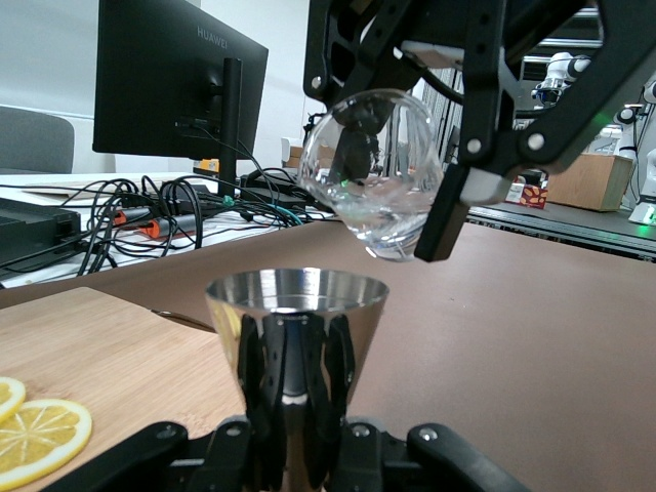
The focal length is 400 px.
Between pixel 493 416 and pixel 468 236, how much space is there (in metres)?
0.771

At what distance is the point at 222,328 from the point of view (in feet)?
0.334

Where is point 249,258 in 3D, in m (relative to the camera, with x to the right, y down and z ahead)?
(-0.122, 0.013, 0.589)

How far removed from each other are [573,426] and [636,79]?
0.271 meters

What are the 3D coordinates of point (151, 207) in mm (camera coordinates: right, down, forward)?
(-309, -73, 675)

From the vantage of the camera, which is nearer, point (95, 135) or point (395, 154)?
point (395, 154)

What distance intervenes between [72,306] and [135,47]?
57.7cm

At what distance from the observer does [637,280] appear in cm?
81.1

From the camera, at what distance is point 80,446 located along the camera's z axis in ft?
0.651

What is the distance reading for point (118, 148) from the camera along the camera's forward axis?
74.5 cm

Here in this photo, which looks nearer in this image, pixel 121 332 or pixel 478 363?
pixel 121 332

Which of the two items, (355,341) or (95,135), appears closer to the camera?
(355,341)

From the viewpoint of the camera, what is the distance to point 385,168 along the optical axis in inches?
7.79

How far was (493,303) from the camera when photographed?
0.548m

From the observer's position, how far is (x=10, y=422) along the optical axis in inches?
8.07

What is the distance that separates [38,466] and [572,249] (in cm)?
116.7

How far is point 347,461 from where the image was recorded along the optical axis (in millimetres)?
96

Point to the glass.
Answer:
[374, 169]
